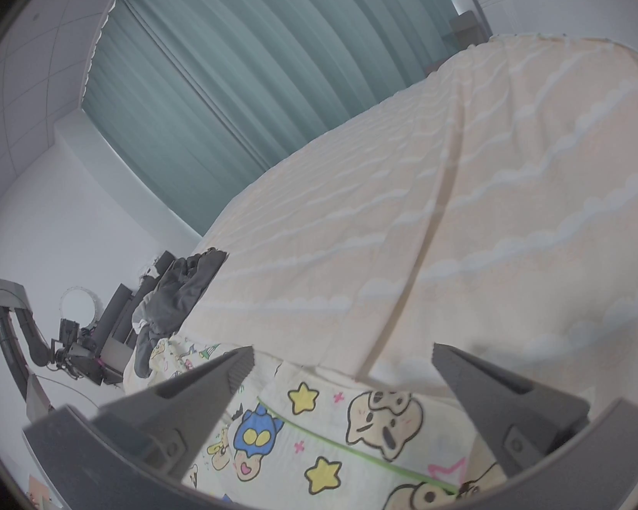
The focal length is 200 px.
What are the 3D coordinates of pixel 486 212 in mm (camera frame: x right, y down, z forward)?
(150, -38, 141)

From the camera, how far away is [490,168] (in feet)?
0.51

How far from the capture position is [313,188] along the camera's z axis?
1.567 feet

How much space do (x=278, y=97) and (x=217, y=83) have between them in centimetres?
51.0

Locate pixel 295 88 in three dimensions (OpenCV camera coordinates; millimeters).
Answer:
(-184, -1123, 1108)

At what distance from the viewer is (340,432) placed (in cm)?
9.7

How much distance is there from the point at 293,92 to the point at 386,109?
0.88m

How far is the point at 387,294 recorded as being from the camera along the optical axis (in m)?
0.16

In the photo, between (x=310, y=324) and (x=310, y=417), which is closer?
(x=310, y=417)

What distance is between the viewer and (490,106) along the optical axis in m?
0.18

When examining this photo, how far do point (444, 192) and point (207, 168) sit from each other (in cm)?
211.2

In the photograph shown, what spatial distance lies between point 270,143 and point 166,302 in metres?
1.41

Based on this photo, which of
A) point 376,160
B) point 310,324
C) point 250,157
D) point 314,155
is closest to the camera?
point 310,324

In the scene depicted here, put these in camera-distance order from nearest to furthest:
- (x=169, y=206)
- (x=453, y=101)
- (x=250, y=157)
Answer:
(x=453, y=101) → (x=250, y=157) → (x=169, y=206)

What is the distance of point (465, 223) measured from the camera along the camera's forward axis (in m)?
0.15

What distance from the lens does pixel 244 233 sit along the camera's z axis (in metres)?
0.60

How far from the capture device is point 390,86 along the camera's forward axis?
3.188 feet

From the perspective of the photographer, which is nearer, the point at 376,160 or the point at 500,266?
the point at 500,266

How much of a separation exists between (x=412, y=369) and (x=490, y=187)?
181 millimetres

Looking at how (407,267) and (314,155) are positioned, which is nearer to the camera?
(407,267)

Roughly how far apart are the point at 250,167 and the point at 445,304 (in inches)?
73.38

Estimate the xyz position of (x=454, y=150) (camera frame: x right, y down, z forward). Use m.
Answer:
(0.173, -0.135, 0.203)

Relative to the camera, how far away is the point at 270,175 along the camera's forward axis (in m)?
1.04
